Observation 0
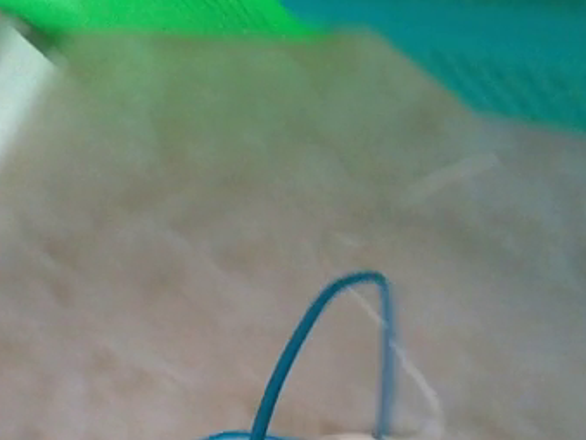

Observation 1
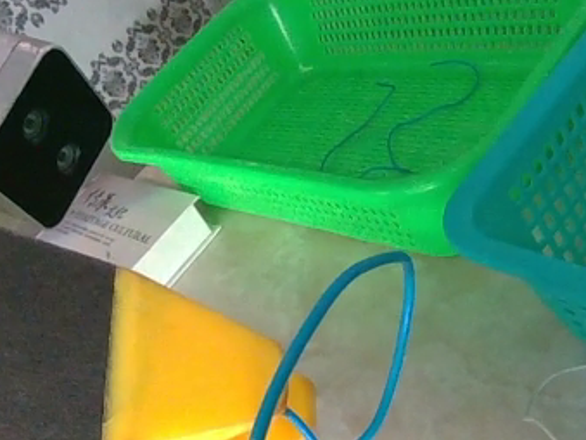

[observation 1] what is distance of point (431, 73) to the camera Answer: The depth is 60.7 cm.
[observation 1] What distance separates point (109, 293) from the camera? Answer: That's 12.5 cm.
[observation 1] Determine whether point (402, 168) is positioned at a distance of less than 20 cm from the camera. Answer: no
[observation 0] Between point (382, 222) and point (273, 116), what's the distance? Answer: 9.4 cm
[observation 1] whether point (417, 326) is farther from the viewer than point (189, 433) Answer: yes
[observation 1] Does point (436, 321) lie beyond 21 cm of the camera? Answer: yes
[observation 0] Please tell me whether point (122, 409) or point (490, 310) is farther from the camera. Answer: It's point (122, 409).
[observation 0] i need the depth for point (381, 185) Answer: Somewhere near 30.6 cm.
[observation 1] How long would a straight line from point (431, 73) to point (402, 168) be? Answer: I'd say 12.2 cm.
